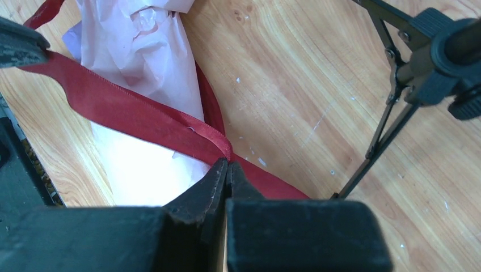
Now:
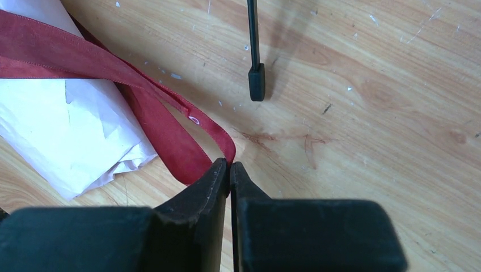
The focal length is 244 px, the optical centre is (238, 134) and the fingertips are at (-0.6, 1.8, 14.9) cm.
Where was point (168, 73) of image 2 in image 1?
[256, 156]
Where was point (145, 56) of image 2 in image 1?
[242, 132]
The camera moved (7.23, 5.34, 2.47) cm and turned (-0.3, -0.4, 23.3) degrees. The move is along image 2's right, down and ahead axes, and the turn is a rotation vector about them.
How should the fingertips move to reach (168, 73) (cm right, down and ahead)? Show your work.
Same point in image 1: (256, 156)
Lens distortion: small
With the camera's turn undone = (256, 156) rotated by (0.3, 0.4, -23.3) degrees = (265, 146)
Disparity in x = 265 - 168 = 97 px
Pixels from centre = 265 - 238 = 27 px
Depth = (focal length * move right - pixels from centre * move ahead) / disparity = (244 * 7.23 - 27 * 2.47) / 97 = (1764.12 - 66.69) / 97 = 1697.43 / 97 = 17.5 cm
Right of the camera = (x - centre x) * depth / focal length = (168 - 238) * 17.5 / 244 = -5.0 cm
Down from the camera = (y - centre y) * depth / focal length = (73 - 134) * 17.5 / 244 = -4.4 cm
Offset = (right, down, depth) - fingertips = (-5.0, -4.4, 17.5) - (-0.6, 1.8, 14.9) = (-4.4, -6.2, 2.6) cm
If I closed now, would that point be between the fingertips? no
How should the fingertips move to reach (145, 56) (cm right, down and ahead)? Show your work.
Same point in image 1: (242, 132)
Lens distortion: small
With the camera's turn undone = (242, 132) rotated by (0.3, 0.4, -23.3) degrees = (242, 129)
Disparity in x = 242 - 145 = 97 px
Pixels from centre = 242 - 238 = 4 px
Depth = (focal length * move right - pixels from centre * move ahead) / disparity = (244 * 7.23 - 4 * 2.47) / 97 = (1764.12 - 9.88) / 97 = 1754.24 / 97 = 18.1 cm
Right of the camera = (x - centre x) * depth / focal length = (145 - 238) * 18.1 / 244 = -6.9 cm
Down from the camera = (y - centre y) * depth / focal length = (56 - 134) * 18.1 / 244 = -5.8 cm
Offset = (right, down, depth) - fingertips = (-6.9, -5.8, 18.1) - (-0.6, 1.8, 14.9) = (-6.3, -7.6, 3.2) cm
If I closed now, would that point be between the fingertips? no
